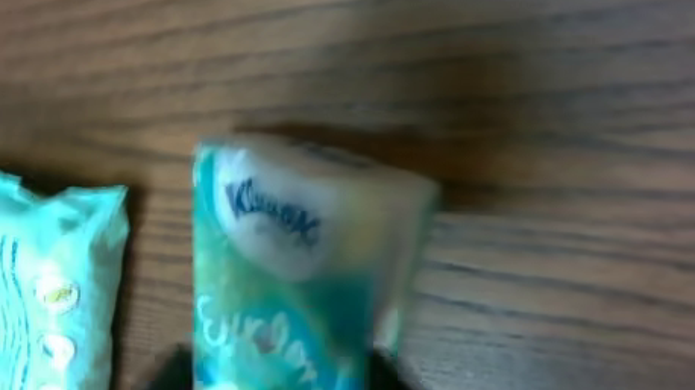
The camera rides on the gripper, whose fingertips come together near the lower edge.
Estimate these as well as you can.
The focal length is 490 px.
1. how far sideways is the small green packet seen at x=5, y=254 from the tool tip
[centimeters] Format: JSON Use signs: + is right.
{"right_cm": -7.5}
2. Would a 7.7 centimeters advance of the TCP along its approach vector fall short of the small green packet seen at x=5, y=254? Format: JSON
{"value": false}
